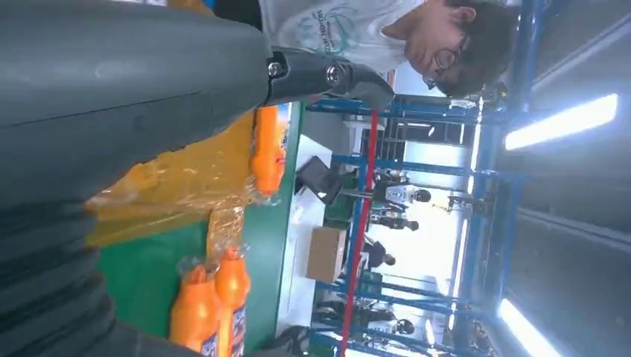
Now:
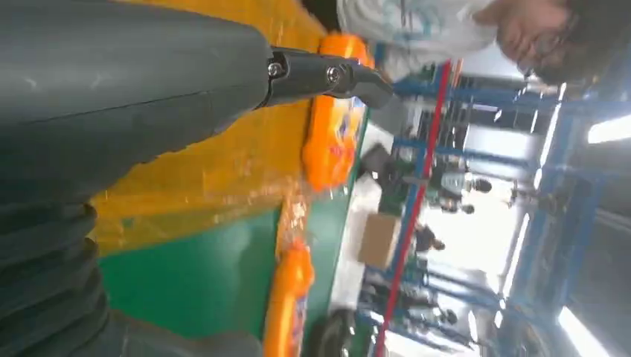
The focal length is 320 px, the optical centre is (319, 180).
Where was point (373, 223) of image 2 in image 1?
[318, 236]
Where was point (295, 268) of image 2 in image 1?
[228, 277]
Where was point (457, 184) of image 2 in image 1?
[400, 196]
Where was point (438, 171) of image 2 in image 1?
[382, 185]
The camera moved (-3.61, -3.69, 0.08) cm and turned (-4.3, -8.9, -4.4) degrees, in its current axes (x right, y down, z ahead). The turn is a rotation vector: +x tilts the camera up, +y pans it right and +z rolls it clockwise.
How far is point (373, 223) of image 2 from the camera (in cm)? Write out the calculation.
Match in image 1: (318, 236)
Lens distortion: small
Without the rotation = (318, 236) rotated by (4.3, 8.9, 4.4) degrees = (364, 214)
Disparity in x = 364 − 373 = -9 px, too small to triangulate
Depth ≈ 132.0 cm
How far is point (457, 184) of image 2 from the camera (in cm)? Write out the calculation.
Match in image 1: (400, 196)
Lens distortion: small
Without the rotation = (400, 196) rotated by (4.3, 8.9, 4.4) degrees = (455, 181)
Disparity in y = 181 − 184 = -3 px, too small to triangulate
Depth ≈ 353.5 cm
